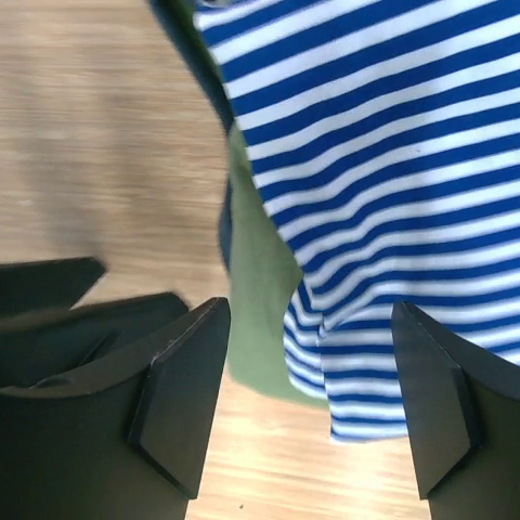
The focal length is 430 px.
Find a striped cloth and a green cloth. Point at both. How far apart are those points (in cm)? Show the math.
Striped cloth: at (455, 154), depth ≈ 13.4 cm
Green cloth: at (264, 271), depth ≈ 19.0 cm
Gap across the image ≈ 7.7 cm
Depth gap = 19.0 - 13.4 = 5.6 cm
Total distance = √(gap across the image² + depth gap²) = √(7.7² + 5.6²) = 9.5 cm
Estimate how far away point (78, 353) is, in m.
0.15
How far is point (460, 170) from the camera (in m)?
0.14
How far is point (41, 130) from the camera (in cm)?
22.6
